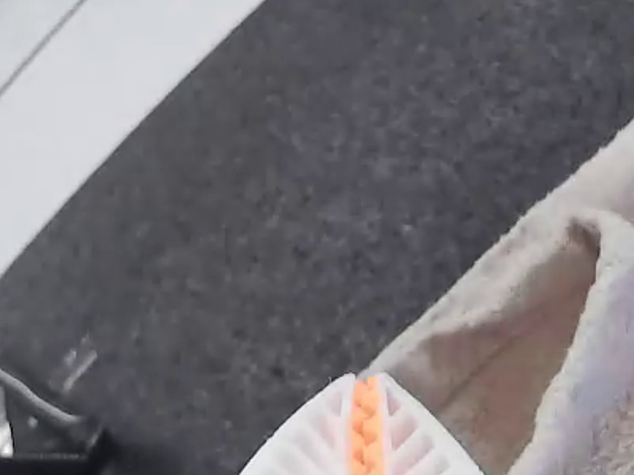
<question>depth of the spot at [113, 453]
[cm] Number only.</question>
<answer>31.8</answer>
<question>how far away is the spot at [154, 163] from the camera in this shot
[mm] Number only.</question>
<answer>404</answer>
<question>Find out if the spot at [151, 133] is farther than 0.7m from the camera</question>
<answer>no</answer>
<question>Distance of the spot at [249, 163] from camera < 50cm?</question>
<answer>yes</answer>
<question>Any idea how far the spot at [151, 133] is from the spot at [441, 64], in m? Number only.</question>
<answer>0.166</answer>
